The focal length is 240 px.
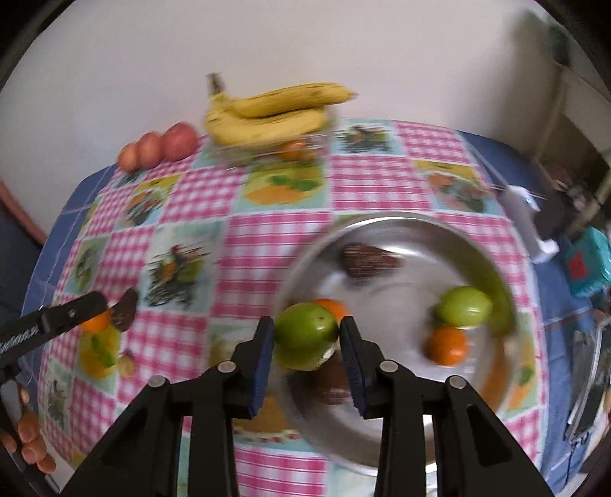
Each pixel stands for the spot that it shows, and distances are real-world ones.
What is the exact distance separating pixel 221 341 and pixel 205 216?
0.545 ft

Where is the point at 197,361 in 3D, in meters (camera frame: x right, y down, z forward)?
(-0.107, 0.100, 0.204)

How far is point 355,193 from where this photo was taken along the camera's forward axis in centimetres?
27.5

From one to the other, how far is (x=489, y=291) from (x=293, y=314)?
20.5 centimetres

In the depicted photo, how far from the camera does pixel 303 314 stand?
4.66 inches

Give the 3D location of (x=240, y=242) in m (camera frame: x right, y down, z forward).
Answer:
(-0.073, -0.023, 0.261)

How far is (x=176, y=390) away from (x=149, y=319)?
218 millimetres

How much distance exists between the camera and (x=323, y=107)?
0.298 m

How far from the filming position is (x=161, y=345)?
21.5 centimetres

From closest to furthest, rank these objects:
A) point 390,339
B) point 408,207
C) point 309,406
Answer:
point 309,406 → point 390,339 → point 408,207

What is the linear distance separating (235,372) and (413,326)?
180 millimetres

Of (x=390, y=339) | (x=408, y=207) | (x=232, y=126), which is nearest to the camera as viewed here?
(x=390, y=339)

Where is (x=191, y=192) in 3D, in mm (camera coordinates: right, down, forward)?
(-172, -107, 320)

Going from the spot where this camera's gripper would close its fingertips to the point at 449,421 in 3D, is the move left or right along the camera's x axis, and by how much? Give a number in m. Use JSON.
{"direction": "right", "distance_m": 0.044}

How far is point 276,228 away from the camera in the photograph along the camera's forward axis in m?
0.262

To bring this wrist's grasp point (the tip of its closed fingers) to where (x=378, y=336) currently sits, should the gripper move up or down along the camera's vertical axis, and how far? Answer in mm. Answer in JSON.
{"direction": "down", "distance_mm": 31}

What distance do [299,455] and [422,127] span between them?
51.8 cm

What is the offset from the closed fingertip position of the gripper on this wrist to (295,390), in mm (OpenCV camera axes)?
(-8, 64, 35)

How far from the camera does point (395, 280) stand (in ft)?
0.727

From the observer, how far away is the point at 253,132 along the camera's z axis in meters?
0.274

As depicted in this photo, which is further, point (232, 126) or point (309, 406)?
point (232, 126)

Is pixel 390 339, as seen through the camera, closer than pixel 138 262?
Yes

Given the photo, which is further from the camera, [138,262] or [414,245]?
[138,262]

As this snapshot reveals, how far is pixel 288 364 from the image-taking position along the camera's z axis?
11.8 centimetres

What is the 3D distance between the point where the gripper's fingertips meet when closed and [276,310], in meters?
0.062

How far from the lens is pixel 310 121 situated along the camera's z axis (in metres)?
0.279

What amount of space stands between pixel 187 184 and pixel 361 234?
0.289m
